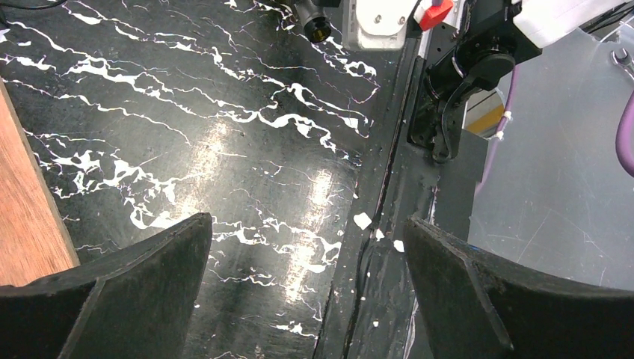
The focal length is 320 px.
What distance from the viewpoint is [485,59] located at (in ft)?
1.080

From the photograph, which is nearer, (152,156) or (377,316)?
(152,156)

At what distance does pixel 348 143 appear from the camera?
1.284 ft

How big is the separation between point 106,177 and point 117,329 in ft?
0.944

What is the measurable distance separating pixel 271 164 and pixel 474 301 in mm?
294

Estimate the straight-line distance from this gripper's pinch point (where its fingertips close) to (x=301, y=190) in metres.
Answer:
0.214

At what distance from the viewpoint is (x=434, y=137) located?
0.413m

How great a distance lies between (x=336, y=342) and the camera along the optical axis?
341 mm

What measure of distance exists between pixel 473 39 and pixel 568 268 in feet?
1.102

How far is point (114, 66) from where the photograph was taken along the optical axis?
342mm

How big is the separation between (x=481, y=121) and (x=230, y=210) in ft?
1.184

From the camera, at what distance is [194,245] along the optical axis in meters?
0.128

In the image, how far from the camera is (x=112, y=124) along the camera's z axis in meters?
0.329

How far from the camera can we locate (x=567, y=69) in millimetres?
517

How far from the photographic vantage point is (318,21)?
33.8 cm

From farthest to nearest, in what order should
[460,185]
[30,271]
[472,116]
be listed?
[472,116]
[460,185]
[30,271]

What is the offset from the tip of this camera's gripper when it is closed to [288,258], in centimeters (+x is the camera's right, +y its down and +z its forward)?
(-2.2, 6.3, 19.4)

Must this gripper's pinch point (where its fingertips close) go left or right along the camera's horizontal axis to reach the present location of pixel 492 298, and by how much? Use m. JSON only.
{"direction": "right", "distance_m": 0.046}

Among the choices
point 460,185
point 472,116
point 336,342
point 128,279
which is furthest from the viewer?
point 472,116

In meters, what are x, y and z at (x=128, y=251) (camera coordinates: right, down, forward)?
(-0.055, 0.021, 0.097)

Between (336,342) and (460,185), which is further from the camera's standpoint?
(460,185)

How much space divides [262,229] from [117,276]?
0.267 meters

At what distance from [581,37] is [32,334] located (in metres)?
0.756

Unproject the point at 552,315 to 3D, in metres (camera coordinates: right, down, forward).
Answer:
(0.044, 0.024, 0.058)

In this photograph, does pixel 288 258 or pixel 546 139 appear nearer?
pixel 288 258

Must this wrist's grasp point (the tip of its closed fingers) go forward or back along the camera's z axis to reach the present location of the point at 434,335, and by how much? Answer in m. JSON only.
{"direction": "back", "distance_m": 0.037}

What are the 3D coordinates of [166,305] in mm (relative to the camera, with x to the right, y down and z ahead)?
(-47, 40, 103)
